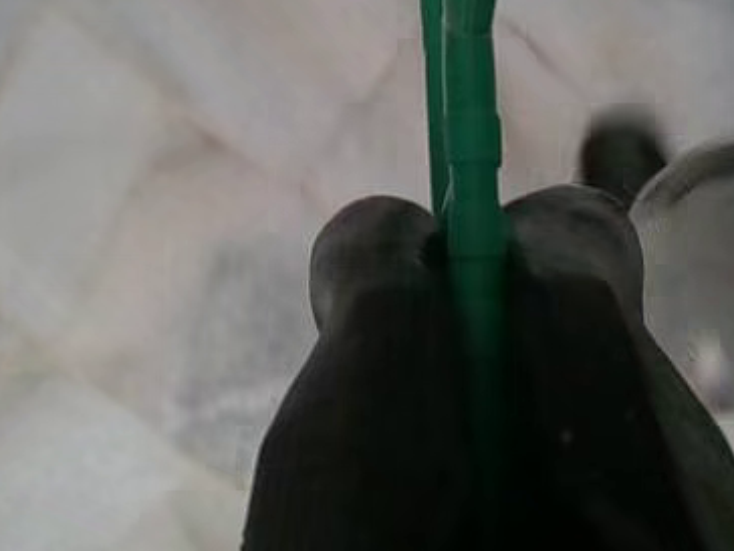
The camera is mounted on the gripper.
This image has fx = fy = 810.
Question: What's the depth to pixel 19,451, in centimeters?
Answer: 76.0 centimeters

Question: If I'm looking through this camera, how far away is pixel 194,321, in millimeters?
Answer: 694 millimeters

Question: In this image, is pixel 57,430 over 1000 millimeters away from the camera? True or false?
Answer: False

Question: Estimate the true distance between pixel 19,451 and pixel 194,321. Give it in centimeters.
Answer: 21.8 centimeters

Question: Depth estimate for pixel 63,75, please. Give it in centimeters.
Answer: 66.2 centimeters

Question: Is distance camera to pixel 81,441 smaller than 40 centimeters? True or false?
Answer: False

